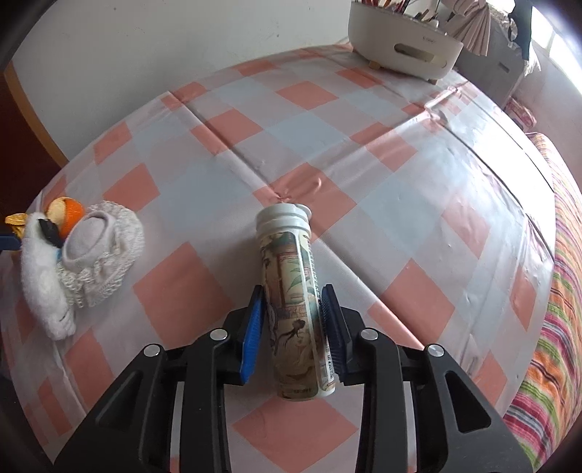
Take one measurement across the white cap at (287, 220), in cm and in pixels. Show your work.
Physical span ≈ 3.0 cm
Endpoints: (256, 222), (309, 219)
Span in pixels = √((309 − 256)² + (222 − 219)²) = 53 px
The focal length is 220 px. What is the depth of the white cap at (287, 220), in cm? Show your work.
Distance = focal length × physical span ÷ span in pixels = 220 × 3.0 ÷ 53 = 12.5 cm
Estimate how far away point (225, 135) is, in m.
0.19
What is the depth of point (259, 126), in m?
0.20
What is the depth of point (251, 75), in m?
0.24
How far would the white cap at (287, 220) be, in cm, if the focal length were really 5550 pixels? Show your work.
Distance = focal length × physical span ÷ span in pixels = 5550 × 3.0 ÷ 53 = 314.2 cm
